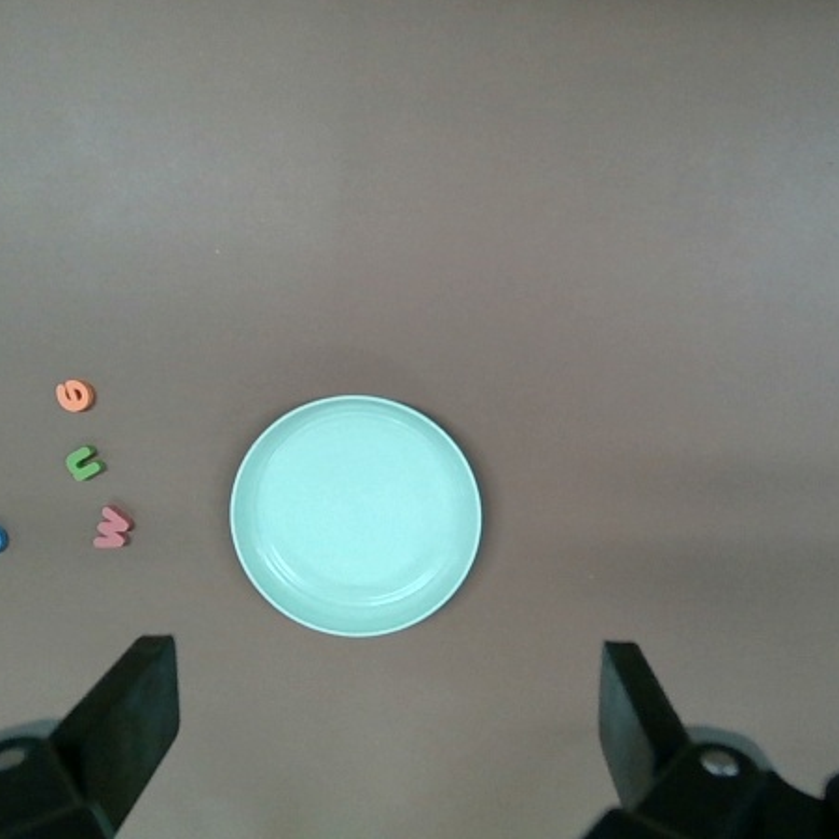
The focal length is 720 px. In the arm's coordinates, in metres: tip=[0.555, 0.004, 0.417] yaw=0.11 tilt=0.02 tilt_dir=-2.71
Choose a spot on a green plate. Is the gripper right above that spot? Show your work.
Green plate: at (355, 513)
Going straight down, the gripper lands at: (435, 404)
Error right in the image ≈ -0.067 m
Error up in the image ≈ -0.088 m
Image right, in the arm's axes = (cos(yaw), sin(yaw)) = (cos(0.11), sin(0.11)) = (0.994, 0.110)
Image up, in the arm's axes = (-sin(yaw), cos(yaw)) = (-0.110, 0.994)
Move = error right × image right + error up × image up = -0.067 × (0.994, 0.110) + (-0.088) × (-0.110, 0.994) = (-0.057, -0.095) m
New position = tip + move = (0.555, 0.004) + (-0.057, -0.095) = (0.498, -0.091) m
Length of the move = √((-0.057)² + (-0.095)²) = 0.111 m
Lined up (within 0.02 m)? 0.111 ≥ 0.02, so no
